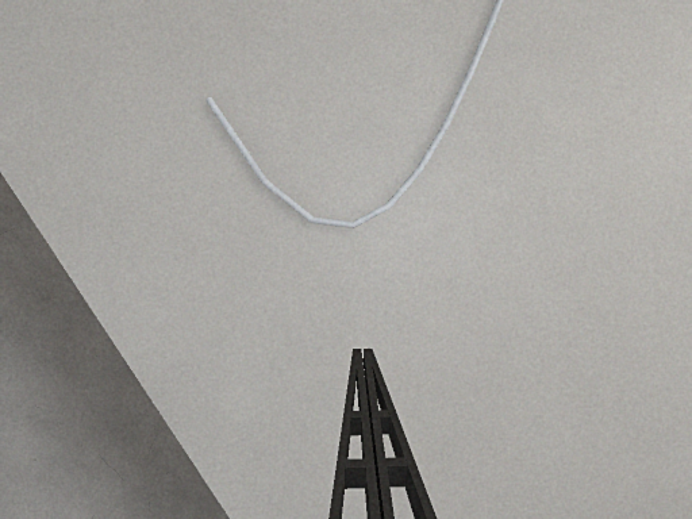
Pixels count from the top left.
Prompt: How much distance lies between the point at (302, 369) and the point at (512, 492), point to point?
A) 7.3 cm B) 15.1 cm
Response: B)

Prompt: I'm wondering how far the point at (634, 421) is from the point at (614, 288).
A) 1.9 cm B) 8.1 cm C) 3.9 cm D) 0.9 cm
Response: B)

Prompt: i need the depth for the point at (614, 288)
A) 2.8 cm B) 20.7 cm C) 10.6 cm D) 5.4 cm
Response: B)

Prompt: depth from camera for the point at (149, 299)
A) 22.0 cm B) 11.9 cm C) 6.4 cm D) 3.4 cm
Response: A)

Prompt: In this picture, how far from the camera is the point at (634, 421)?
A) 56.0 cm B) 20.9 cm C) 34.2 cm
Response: B)

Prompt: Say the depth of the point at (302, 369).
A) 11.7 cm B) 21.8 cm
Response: B)

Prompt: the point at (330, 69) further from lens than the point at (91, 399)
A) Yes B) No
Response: B)

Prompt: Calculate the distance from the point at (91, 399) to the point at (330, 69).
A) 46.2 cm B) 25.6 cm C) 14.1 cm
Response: A)

